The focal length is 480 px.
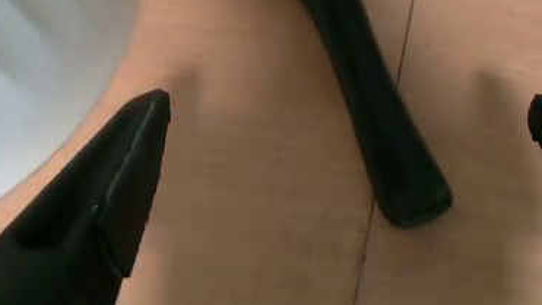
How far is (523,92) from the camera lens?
0.551 feet

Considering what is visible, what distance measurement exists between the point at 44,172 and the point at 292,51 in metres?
0.10

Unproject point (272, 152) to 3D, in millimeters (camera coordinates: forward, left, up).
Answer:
(170, -1, 0)

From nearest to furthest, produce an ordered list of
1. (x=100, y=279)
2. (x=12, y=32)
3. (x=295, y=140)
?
1. (x=100, y=279)
2. (x=12, y=32)
3. (x=295, y=140)

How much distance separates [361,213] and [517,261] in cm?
5.3

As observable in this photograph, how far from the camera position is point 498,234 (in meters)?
0.16

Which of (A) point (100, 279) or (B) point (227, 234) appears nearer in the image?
(A) point (100, 279)

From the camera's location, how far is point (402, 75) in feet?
0.57

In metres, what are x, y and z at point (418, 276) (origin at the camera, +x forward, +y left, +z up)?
(0.153, -0.048, -0.040)

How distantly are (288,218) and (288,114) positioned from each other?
37mm

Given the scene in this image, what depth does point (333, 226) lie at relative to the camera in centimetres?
16.1

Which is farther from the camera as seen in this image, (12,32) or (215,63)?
(215,63)

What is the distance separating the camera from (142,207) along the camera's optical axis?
110mm

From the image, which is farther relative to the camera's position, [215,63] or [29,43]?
[215,63]

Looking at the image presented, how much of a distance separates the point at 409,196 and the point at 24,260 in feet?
0.34

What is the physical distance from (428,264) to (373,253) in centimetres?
1.8

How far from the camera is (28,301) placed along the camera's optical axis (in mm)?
72

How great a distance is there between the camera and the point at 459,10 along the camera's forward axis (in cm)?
17.6

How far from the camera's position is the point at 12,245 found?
81 mm

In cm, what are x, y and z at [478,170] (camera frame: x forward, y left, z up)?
(16.4, -7.4, -0.6)

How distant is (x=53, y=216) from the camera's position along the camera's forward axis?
8.8 cm

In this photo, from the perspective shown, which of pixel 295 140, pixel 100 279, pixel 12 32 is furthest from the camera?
pixel 295 140

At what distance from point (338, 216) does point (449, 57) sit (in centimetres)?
7.4
